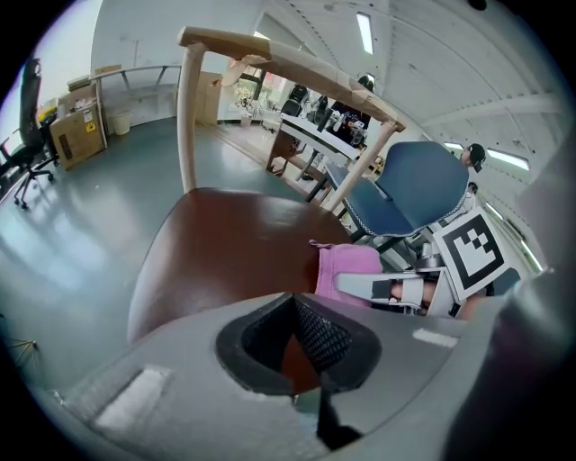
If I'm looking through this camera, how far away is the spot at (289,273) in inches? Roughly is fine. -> Roughly 8 inches
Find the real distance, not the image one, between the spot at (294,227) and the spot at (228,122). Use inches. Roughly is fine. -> Roughly 127 inches
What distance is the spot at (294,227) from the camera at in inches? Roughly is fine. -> Roughly 10 inches
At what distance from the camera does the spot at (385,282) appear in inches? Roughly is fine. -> Roughly 5 inches
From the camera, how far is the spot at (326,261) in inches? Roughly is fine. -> Roughly 7 inches
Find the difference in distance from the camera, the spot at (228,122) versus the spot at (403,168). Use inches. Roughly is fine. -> Roughly 68 inches
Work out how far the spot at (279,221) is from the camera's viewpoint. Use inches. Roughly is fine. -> Roughly 10 inches
